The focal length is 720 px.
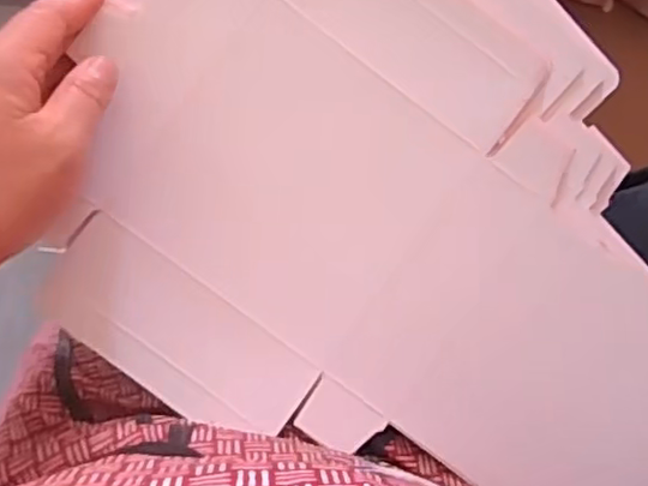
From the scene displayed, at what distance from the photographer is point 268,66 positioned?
12.98 inches

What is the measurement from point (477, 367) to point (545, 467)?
0.06 meters

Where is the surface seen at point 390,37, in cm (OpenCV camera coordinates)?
(3.2, -9.8, 33.1)

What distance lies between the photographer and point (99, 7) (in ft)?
1.03

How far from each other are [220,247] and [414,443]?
0.13 metres

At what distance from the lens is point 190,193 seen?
0.34m

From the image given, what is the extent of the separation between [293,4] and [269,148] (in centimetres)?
6.8

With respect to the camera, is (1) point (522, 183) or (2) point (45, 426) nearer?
(1) point (522, 183)

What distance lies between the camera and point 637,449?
349 mm

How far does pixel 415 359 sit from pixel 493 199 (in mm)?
85

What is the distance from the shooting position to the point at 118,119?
0.33 metres

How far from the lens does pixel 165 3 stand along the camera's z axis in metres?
0.32

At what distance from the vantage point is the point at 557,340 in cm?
35.3

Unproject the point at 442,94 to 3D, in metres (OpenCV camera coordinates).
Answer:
(0.057, -0.071, 0.333)

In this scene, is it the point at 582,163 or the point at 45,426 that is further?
the point at 45,426

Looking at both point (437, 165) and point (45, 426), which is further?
point (45, 426)

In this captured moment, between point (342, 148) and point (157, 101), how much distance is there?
8.8 cm

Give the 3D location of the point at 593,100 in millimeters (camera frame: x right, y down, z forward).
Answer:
(133, -70, 340)

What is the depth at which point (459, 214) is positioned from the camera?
341 millimetres

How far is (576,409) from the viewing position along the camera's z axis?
13.86 inches

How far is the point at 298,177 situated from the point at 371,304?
7.0 cm
